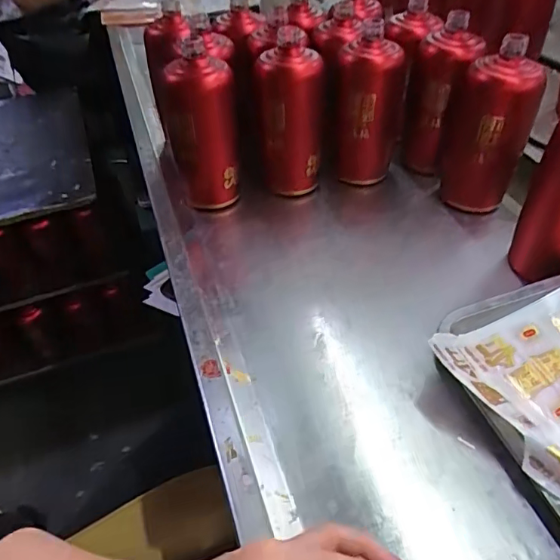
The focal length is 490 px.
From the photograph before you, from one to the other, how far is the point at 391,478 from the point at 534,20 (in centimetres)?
74.4

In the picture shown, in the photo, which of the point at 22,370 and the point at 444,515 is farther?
the point at 22,370

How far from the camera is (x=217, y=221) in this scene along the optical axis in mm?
610

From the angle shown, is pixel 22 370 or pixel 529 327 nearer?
pixel 529 327

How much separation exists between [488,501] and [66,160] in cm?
105.8

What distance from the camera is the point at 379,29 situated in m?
0.577

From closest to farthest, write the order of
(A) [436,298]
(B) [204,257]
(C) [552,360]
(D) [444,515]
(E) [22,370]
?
1. (D) [444,515]
2. (C) [552,360]
3. (A) [436,298]
4. (B) [204,257]
5. (E) [22,370]

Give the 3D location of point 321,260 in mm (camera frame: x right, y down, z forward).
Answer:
(47, -22, 544)

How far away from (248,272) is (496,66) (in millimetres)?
354

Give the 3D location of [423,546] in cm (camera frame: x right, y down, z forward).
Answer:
(9.7, 18.1, 33.1)

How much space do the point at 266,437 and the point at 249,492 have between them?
0.046m

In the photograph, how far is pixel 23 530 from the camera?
0.275 meters

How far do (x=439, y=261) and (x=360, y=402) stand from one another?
0.202m

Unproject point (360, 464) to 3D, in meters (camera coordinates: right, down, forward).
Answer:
(0.061, 0.140, 0.371)

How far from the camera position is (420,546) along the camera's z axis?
13.03 inches

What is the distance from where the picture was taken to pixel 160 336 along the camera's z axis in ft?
3.967

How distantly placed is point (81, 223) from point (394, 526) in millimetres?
906

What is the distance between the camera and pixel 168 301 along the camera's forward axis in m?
0.858

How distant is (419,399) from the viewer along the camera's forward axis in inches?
16.37

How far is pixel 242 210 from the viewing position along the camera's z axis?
2.042 ft

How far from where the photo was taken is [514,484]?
0.368 meters

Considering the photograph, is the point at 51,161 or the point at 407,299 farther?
the point at 51,161

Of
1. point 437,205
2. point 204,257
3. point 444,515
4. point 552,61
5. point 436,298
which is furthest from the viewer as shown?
point 552,61
